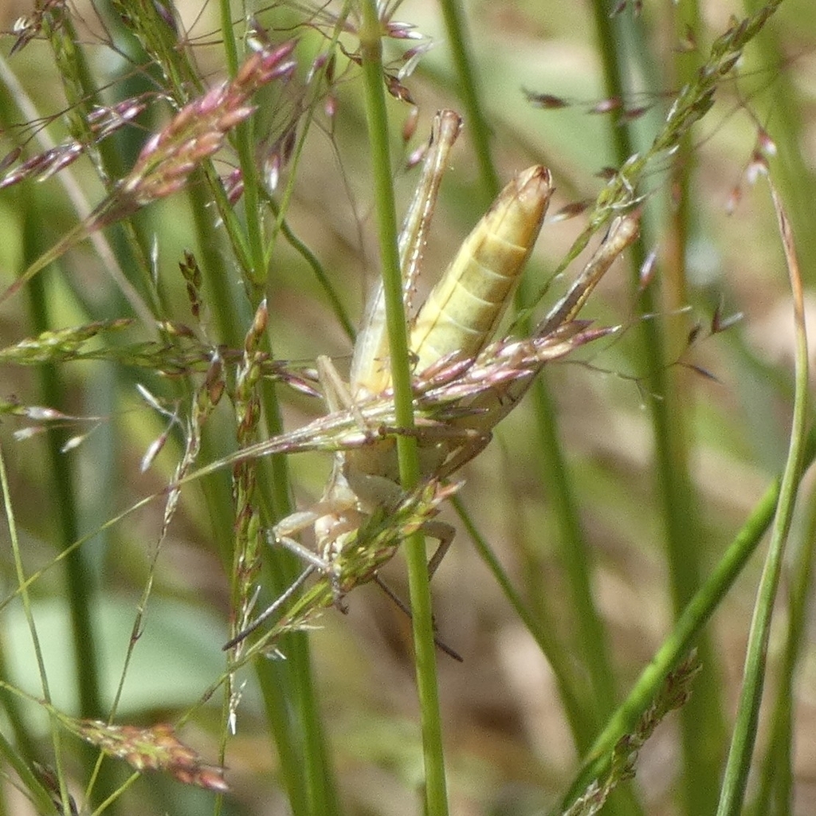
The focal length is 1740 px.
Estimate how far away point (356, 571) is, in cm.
8.8
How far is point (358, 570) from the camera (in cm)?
8.8
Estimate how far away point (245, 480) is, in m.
0.091
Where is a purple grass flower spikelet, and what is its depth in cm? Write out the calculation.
Pixel: (202, 127)
Edges: (131, 196), (292, 42)
Apparent size = √((292 - 131)² + (196 - 42)²) = 223 px
Actual size ≈ 1.1 cm
Distance = focal length × actual size / apparent size = 1740 × 1.1 / 223 = 8.6 cm
